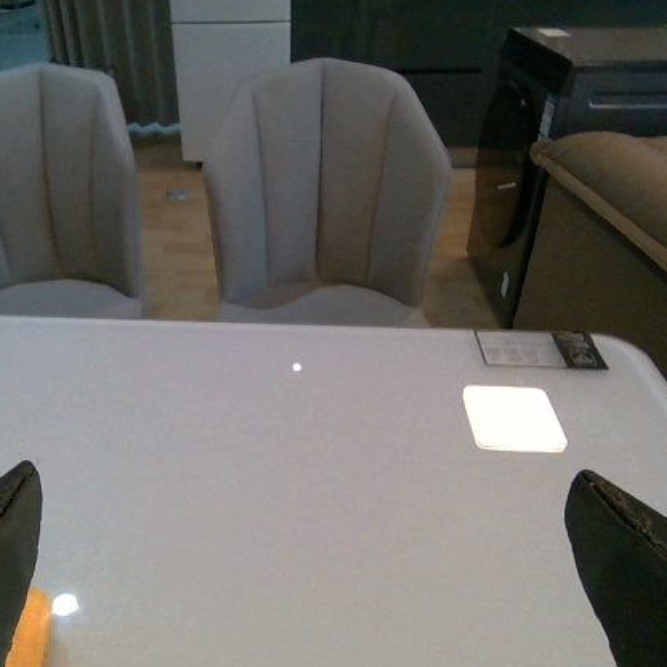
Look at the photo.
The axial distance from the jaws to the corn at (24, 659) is 17 centimeters.
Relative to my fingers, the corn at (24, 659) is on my left.
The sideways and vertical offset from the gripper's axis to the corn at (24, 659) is 15 centimeters left and 30 centimeters down.
